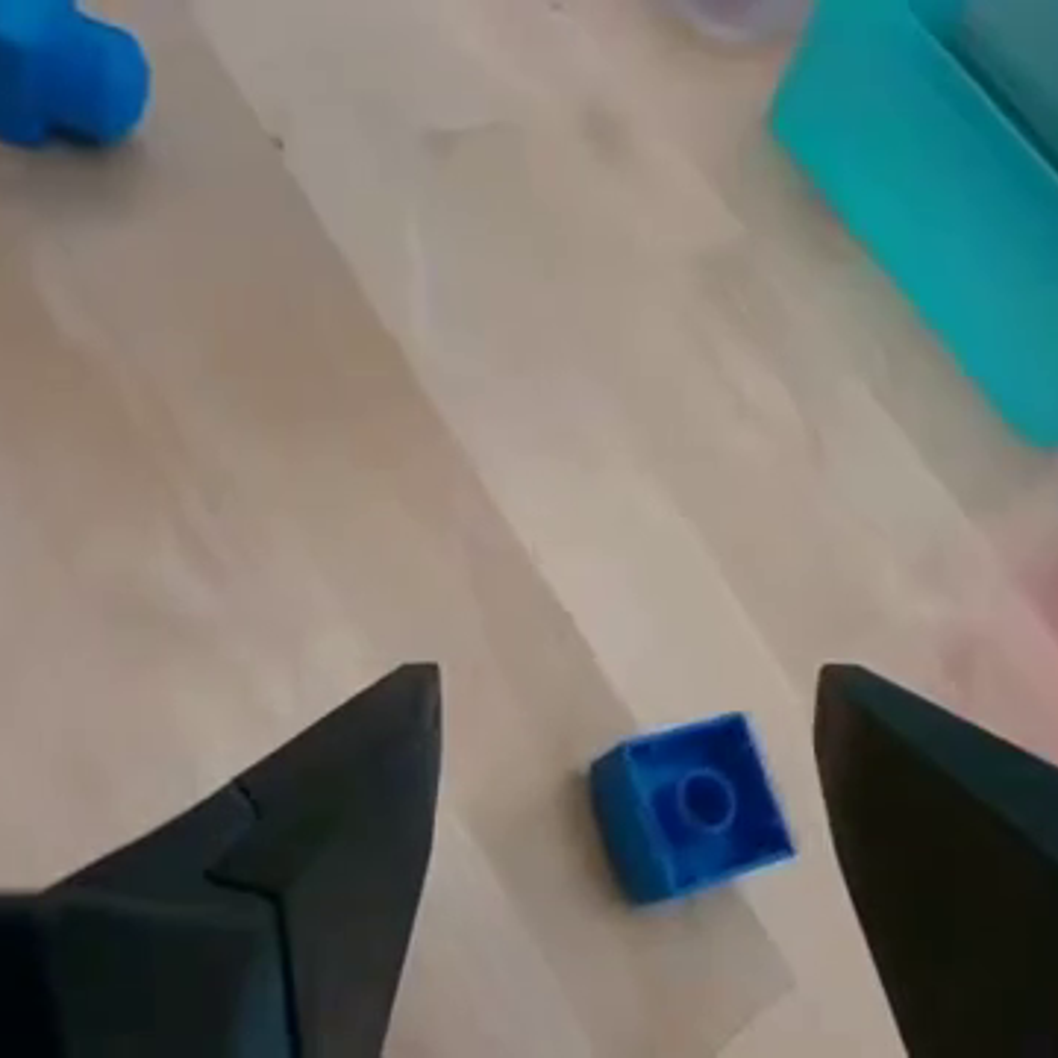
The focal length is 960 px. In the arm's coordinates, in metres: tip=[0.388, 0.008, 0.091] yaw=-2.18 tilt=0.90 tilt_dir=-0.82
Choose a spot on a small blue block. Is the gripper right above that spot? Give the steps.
Small blue block: at (692, 821)
Going straight down, the gripper lands at: (460, 865)
Offset right in the image ≈ 0.044 m
Offset up in the image ≈ 0.008 m
Image right, in the arm's axes = (cos(yaw), sin(yaw)) = (cos(-2.18), sin(-2.18)) = (-0.572, -0.820)
Image up, in the arm's axes = (-sin(yaw), cos(yaw)) = (0.820, -0.572)
Move = offset right · image right + offset up · image up = 0.044 · (-0.572, -0.820) + 0.008 · (0.820, -0.572) = (-0.019, -0.041) m
Target = tip + move = (0.388, 0.008) + (-0.019, -0.041) = (0.369, -0.033) m
Distance to move = √((-0.019)² + (-0.041)²) = 0.045 m
Lined up (within 0.02 m)? 0.045 ≥ 0.02, so no
